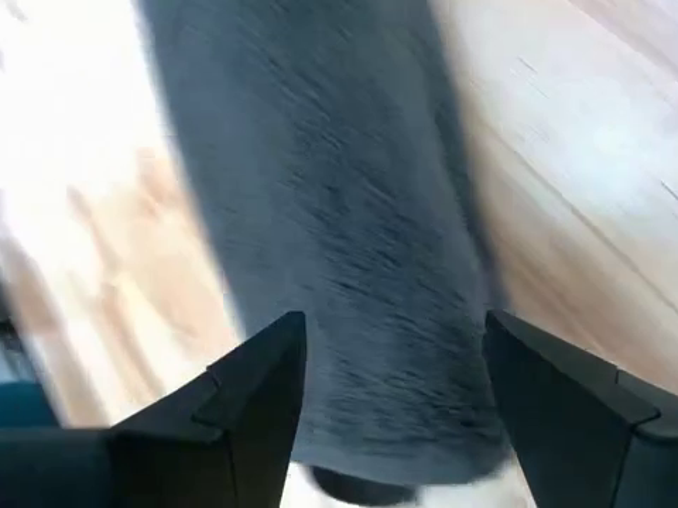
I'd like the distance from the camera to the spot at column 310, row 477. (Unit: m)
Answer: 0.233 meters
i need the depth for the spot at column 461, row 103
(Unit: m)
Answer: 0.187 meters
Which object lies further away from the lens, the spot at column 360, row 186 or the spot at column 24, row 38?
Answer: The spot at column 24, row 38
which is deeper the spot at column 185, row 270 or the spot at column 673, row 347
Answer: The spot at column 185, row 270
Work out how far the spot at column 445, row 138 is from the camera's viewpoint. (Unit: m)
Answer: 0.184 meters
